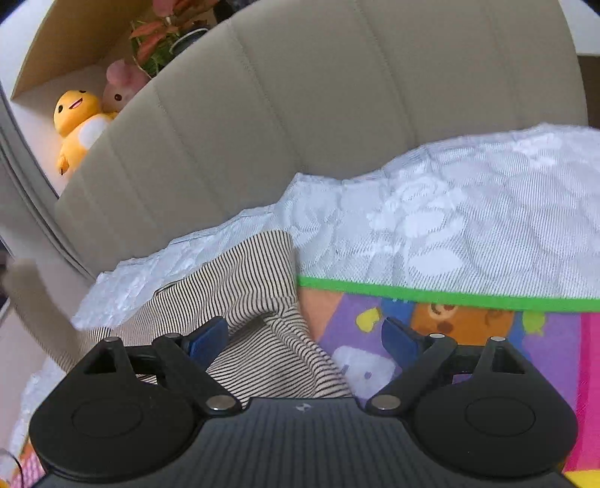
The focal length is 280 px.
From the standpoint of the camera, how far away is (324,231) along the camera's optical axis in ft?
1.074

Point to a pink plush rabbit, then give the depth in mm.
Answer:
(121, 87), 803 mm

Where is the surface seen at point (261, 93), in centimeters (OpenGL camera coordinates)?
(-6.1, 24.3, -37.3)

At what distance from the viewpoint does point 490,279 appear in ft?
0.583

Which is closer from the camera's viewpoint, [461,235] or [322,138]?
[461,235]

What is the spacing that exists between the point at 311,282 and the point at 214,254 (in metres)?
0.237

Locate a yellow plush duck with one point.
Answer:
[74,123]

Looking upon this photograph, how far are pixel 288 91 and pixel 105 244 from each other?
2.259 feet

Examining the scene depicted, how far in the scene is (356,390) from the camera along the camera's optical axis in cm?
16.4

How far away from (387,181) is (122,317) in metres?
0.517

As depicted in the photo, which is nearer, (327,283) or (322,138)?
(327,283)

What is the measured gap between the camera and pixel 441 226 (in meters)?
0.244

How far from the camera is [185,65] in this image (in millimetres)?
364

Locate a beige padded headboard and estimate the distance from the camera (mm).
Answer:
(300, 112), 379 mm

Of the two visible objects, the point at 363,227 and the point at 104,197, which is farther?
the point at 104,197

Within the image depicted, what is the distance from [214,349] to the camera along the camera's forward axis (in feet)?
0.399

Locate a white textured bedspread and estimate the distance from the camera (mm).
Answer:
(450, 225), 239 mm

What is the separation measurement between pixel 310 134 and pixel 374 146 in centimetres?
9.8

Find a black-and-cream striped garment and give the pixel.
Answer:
(239, 300)

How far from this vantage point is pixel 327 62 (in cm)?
32.5

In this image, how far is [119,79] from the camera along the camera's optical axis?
0.762 meters

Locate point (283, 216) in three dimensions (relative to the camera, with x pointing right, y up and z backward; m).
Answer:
(-0.025, 0.053, -0.392)

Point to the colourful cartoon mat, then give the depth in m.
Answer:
(478, 324), 0.154 m
